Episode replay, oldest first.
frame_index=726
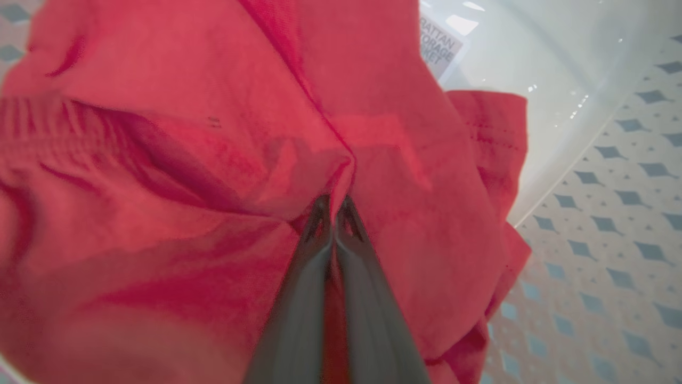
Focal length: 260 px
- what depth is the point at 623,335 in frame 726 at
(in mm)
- Looks like 165 millimetres.
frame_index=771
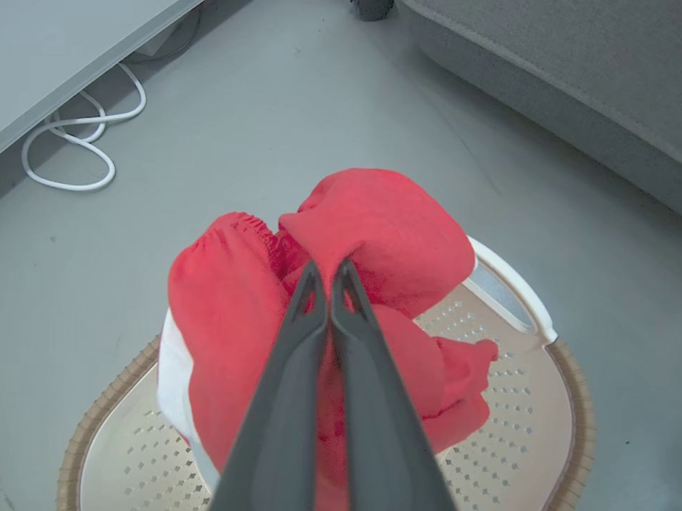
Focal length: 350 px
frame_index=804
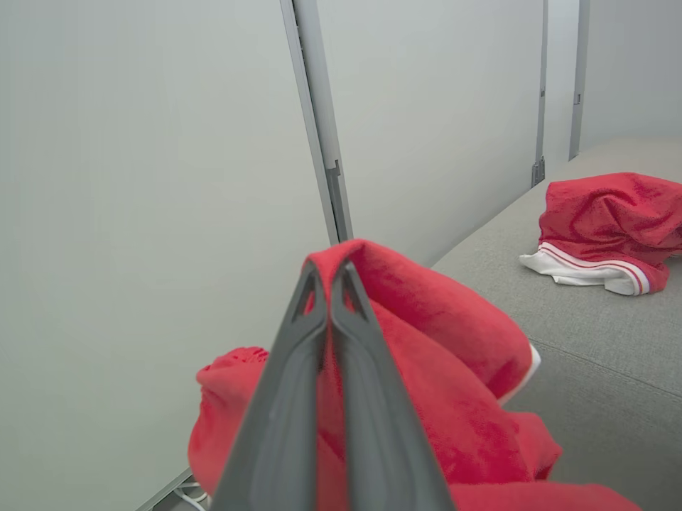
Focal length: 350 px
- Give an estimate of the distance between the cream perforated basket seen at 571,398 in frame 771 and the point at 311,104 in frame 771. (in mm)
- Around 440 millimetres, point to point.
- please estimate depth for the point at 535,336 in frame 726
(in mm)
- Roughly 188 millimetres.
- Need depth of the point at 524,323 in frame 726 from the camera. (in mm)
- The depth is 187 millimetres.
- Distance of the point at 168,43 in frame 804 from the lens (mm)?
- Looks like 462 millimetres.
